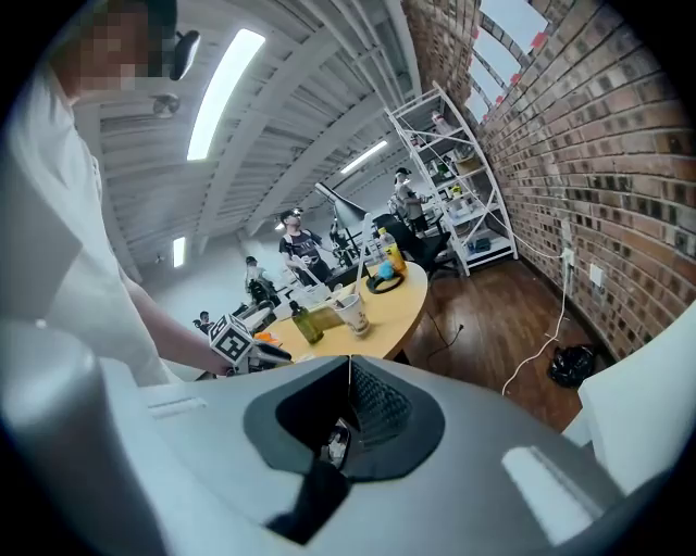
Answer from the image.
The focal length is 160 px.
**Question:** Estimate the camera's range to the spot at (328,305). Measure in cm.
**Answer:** around 54.5 cm

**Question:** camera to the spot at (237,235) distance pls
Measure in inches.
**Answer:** around 173.2 in

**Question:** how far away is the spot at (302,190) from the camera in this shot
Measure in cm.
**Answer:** around 425.1 cm

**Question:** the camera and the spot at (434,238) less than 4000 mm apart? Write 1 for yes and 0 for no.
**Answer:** 1

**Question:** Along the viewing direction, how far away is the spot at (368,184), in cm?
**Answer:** around 411.3 cm

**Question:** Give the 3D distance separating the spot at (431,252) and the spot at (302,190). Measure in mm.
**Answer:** around 4032 mm

